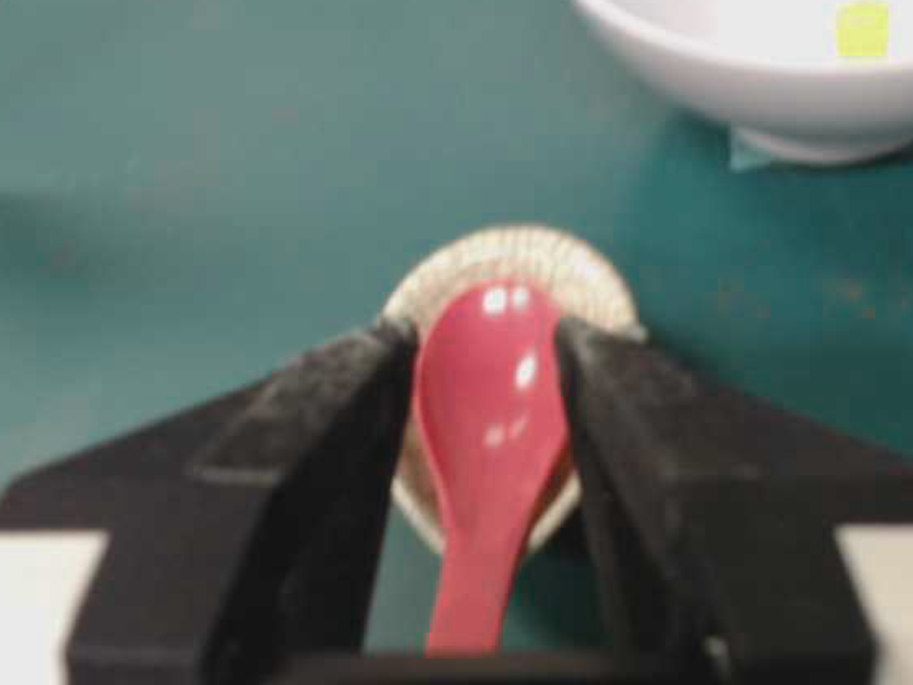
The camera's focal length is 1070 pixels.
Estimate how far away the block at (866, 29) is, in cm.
28.3
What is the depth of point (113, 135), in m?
0.367
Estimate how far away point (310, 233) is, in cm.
31.9
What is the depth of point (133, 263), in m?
0.323
